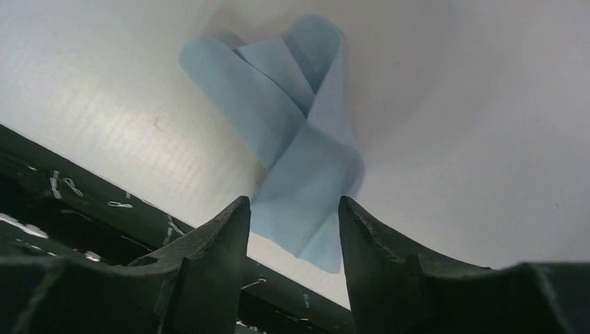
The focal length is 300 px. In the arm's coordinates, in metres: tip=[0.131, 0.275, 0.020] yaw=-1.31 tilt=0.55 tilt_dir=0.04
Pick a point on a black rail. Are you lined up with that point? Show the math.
Black rail: at (104, 216)
Going straight down, the gripper lands at: (291, 192)
Gap right in the image ≈ -0.099 m
Gap up in the image ≈ -0.012 m
Image right, in the arm's axes = (cos(yaw), sin(yaw)) = (cos(-1.31), sin(-1.31)) = (0.258, -0.966)
Image up, in the arm's axes = (-sin(yaw), cos(yaw)) = (0.966, 0.258)
Move = gap right × image right + gap up × image up = -0.099 × (0.258, -0.966) + (-0.012) × (0.966, 0.258) = (-0.037, 0.093) m
Goal = tip + move = (0.131, 0.275) + (-0.037, 0.093) = (0.094, 0.368) m
Length of the move = √((-0.037)² + 0.093²) = 0.100 m
Lined up (within 0.02 m)? 0.100 ≥ 0.02, so no
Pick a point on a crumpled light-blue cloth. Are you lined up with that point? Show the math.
Crumpled light-blue cloth: at (296, 133)
Going straight down, the gripper lands at: (291, 192)
Gap right in the image ≈ 0.002 m
Gap up in the image ≈ 0.031 m
Image right, in the arm's axes = (cos(yaw), sin(yaw)) = (cos(-1.31), sin(-1.31)) = (0.258, -0.966)
Image up, in the arm's axes = (-sin(yaw), cos(yaw)) = (0.966, 0.258)
Move = gap right × image right + gap up × image up = 0.002 × (0.258, -0.966) + 0.031 × (0.966, 0.258) = (0.030, 0.006) m
Goal = tip + move = (0.131, 0.275) + (0.030, 0.006) = (0.161, 0.281) m
Length of the move = √(0.030² + 0.006²) = 0.031 m
Lined up (within 0.02 m)? 0.031 ≥ 0.02, so no
